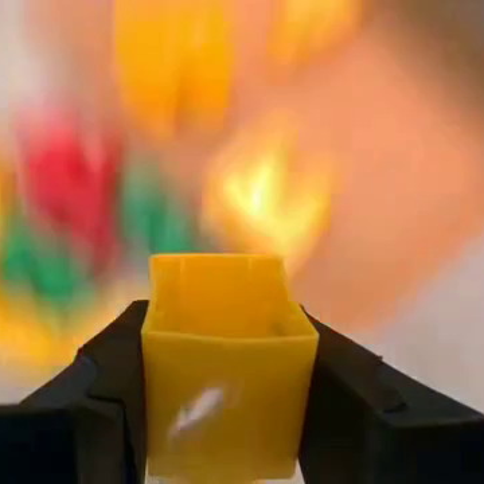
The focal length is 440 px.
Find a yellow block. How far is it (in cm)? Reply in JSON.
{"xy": [229, 356], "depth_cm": 7.3}
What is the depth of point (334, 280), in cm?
27.8
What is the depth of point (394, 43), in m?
0.286
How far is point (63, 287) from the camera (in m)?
0.269
